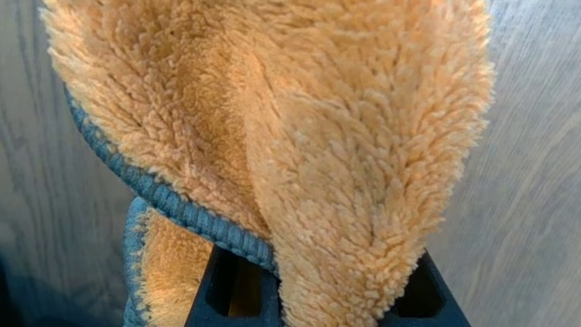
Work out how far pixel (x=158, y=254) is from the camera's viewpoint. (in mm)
about 105 millimetres

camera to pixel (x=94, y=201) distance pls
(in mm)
about 464 millimetres

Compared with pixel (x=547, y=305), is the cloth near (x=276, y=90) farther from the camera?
nope

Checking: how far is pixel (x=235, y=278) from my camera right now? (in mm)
about 90 millimetres

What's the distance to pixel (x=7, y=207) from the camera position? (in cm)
about 46.6 centimetres

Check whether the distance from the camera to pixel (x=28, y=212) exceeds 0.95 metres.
nope

